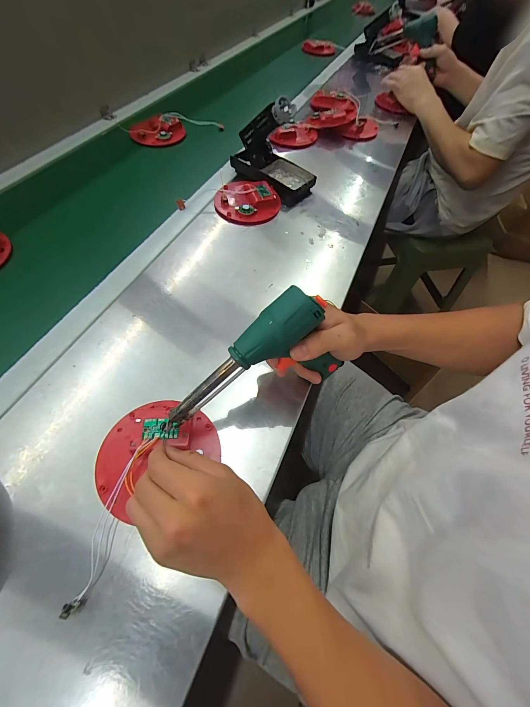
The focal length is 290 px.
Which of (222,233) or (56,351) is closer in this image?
(56,351)

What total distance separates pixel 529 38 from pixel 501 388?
790mm

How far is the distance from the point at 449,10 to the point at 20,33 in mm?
1593

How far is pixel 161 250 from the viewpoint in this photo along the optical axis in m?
0.496

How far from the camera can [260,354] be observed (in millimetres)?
263

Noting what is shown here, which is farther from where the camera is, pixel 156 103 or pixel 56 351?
pixel 156 103

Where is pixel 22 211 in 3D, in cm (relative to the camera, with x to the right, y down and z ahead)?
(-60.5, -35.5, 72.9)

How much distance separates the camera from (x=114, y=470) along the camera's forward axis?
0.291 metres

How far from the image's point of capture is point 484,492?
0.199 metres

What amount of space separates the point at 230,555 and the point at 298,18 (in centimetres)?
211.3

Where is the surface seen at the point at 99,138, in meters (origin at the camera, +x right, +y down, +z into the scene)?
(-0.378, -0.490, 0.665)

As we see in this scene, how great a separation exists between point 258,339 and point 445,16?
73.47 inches

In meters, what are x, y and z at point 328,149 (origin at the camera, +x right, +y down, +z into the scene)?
(0.154, -0.499, 0.714)

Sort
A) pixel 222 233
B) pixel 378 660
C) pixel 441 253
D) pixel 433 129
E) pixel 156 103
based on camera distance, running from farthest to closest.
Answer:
1. pixel 441 253
2. pixel 156 103
3. pixel 433 129
4. pixel 222 233
5. pixel 378 660

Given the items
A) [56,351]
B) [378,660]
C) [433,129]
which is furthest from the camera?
[433,129]

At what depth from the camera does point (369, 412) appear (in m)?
0.492

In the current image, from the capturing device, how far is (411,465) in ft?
1.024

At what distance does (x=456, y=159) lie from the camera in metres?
0.740

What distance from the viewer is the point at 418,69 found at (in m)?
0.762

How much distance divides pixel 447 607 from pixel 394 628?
7.5cm

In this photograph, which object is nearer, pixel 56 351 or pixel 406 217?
pixel 56 351

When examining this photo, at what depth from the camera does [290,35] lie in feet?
4.680

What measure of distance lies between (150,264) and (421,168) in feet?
3.062
